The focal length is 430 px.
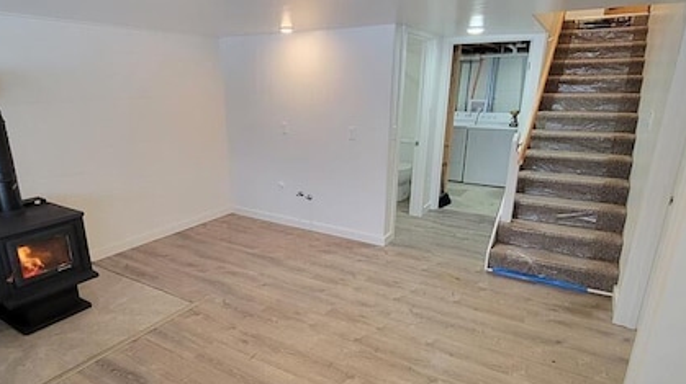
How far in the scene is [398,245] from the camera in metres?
4.23

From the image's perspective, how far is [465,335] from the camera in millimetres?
2711

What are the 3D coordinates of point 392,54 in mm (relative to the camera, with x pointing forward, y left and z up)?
(3841, -406, 1174)

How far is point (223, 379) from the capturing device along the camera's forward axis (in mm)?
2177

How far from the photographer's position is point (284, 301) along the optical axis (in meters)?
3.05

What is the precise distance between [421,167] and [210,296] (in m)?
3.07

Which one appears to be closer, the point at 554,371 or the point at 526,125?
the point at 554,371

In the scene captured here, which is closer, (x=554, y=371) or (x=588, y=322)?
(x=554, y=371)

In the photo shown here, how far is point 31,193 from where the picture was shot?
310 cm

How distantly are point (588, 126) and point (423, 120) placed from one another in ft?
5.34

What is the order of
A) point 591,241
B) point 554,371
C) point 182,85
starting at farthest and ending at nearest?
point 182,85
point 591,241
point 554,371

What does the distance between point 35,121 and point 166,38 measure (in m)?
1.47

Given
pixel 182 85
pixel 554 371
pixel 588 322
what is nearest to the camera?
pixel 554 371

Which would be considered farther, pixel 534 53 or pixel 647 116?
pixel 534 53

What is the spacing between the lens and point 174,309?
284 centimetres

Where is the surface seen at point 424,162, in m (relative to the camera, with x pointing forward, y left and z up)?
(5.21, -0.95, 0.33)

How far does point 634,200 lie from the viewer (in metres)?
3.25

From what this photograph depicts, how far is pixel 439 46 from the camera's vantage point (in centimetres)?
490

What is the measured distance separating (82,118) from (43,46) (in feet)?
1.89

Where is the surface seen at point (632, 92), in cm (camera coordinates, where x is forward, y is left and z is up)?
(459, -286, 97)

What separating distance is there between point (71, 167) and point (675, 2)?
441 centimetres

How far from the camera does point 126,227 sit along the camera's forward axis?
386 cm

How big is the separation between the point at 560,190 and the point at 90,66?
4.21 meters
